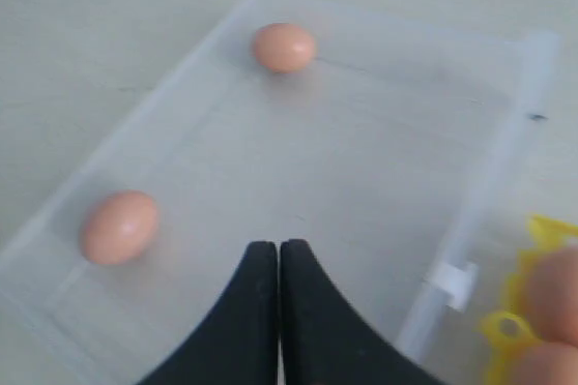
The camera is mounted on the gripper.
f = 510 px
How far away does the tray at pixel (555, 235) sit from the point where this was shot (centimetres)? Format: JSON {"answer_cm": 29.7}
lateral offset of the tray at pixel (555, 235) from the gripper fingers (centimetres)? Format: JSON Count right as positive. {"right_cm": 16.4}
